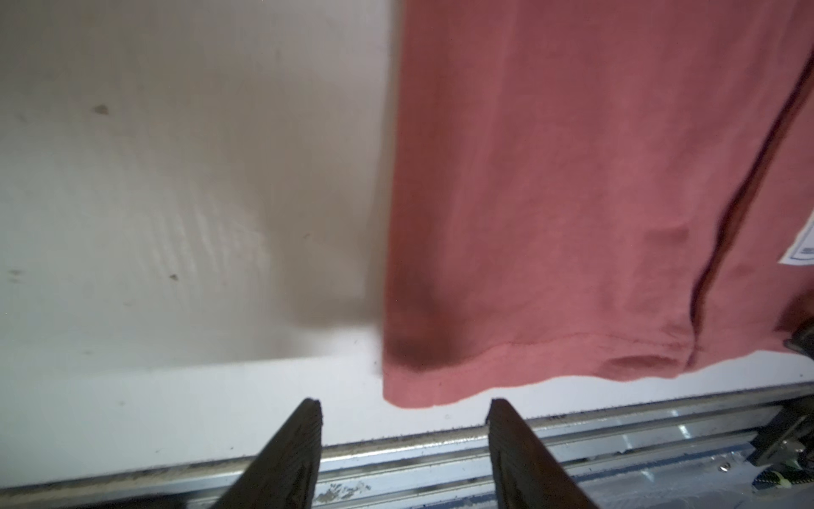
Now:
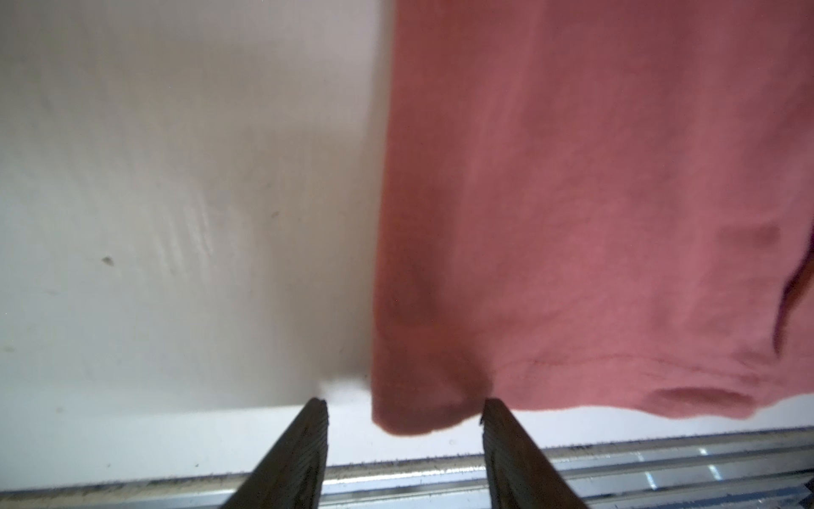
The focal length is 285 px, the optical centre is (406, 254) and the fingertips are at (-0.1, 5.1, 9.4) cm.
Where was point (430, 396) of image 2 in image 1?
[428, 375]
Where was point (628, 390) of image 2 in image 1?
[587, 360]
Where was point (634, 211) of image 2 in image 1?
[579, 221]
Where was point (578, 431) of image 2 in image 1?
[553, 401]
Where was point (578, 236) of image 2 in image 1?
[539, 242]
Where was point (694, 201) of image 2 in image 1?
[623, 212]
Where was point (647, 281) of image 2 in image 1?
[593, 274]
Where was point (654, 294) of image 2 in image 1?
[600, 284]
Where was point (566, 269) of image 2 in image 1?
[532, 268]
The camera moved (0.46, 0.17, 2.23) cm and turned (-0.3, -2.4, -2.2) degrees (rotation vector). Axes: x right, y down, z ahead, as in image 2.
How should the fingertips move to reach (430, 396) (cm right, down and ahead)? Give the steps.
Match in image 1: (428, 375)
Lens distortion: small
Corrected for the turn = (428, 375) rotated by (0.3, 2.4, 2.2) degrees = (435, 375)
Disparity in y = 375 - 396 = -21 px
Pixels from centre = 375 - 254 = 121 px
Depth = (focal length * move down - pixels from centre * move ahead) / disparity = (285 * 0.17 - 121 * 2.23) / (-21) = (48.45 - 269.83) / (-21) = -221.38 / (-21) = 10.5 cm
Right of the camera ~ 0.9 cm
Down from the camera ~ 4.9 cm
From the fingertips = (right, down, depth) - fingertips = (0.9, 4.9, 10.5) - (-0.1, 5.1, 9.4) = (1.0, -0.2, 1.1) cm
Between the fingers? maybe
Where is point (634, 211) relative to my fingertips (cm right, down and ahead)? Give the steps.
Match in image 1: (579, 221)
Lens distortion: small
Corrected for the turn = (579, 221) rotated by (0.3, 2.4, 2.2) degrees = (597, 226)
Disparity in x = 597 - 634 = -37 px
Pixels from centre = 597 - 406 = 191 px
Depth = (focal length * move right - pixels from centre * move ahead) / disparity = (285 * 0.46 - 191 * 2.23) / (-37) = (131.1 - 425.93) / (-37) = -294.83 / (-37) = 8.0 cm
Right of the camera = (x - centre x) * depth / focal length = (634 - 406) * 8.0 / 285 = 6.4 cm
Down from the camera = (y - centre y) * depth / focal length = (211 - 254) * 8.0 / 285 = -1.2 cm
From the fingertips = (right, down, depth) - fingertips = (6.4, -1.2, 8.0) - (-0.1, 5.1, 9.4) = (6.5, -6.3, -1.4) cm
Between the fingers? no
